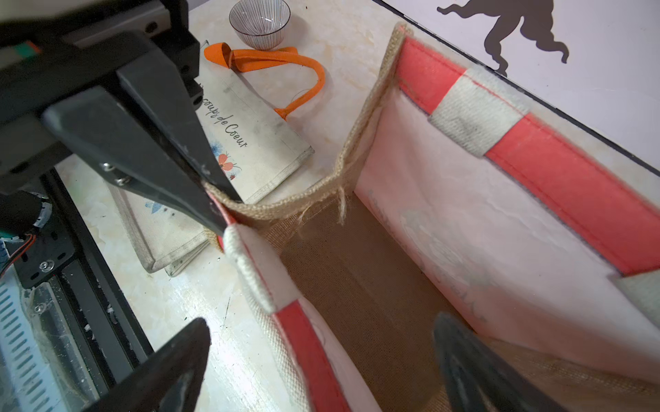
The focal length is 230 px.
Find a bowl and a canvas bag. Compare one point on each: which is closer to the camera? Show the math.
Bowl: at (257, 18), depth: about 47.0 cm
Canvas bag: at (354, 271), depth: about 32.2 cm
Comparison: 32.2 < 47.0
Answer: canvas bag
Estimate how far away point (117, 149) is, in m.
0.09
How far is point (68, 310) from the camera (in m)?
0.30
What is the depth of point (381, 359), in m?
0.28
